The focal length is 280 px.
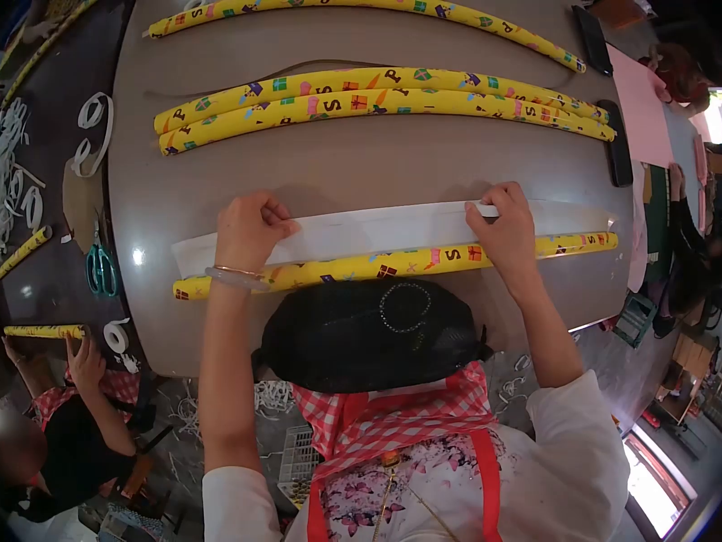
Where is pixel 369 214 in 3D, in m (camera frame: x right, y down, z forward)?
(0.010, -0.066, 0.320)

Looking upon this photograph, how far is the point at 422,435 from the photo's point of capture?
0.775 ft

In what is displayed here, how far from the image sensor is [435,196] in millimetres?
324

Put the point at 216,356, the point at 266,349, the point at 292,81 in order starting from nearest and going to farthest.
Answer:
the point at 216,356 → the point at 292,81 → the point at 266,349

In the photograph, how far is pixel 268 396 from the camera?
1256mm

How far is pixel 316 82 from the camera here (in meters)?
0.26

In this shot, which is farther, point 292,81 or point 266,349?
point 266,349

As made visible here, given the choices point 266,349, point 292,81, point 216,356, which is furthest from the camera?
point 266,349

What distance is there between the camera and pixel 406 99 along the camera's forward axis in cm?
26.9

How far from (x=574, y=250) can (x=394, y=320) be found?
0.29 metres

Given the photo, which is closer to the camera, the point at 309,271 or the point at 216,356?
the point at 216,356

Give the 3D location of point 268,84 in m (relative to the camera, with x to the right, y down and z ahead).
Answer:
(-0.102, -0.211, 0.249)

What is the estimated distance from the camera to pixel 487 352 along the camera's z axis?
37.1 centimetres

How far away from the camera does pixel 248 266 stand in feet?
0.79

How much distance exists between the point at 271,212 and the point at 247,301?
0.387 feet

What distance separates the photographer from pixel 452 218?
34.1 centimetres

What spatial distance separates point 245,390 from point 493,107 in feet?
1.42

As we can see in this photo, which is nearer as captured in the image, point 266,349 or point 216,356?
point 216,356

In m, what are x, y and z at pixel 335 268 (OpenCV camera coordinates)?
(-0.029, -0.003, 0.310)

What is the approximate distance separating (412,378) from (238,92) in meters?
0.40

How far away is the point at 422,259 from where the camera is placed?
315 millimetres

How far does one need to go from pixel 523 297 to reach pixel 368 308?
181mm

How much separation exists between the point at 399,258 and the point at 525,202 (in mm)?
172
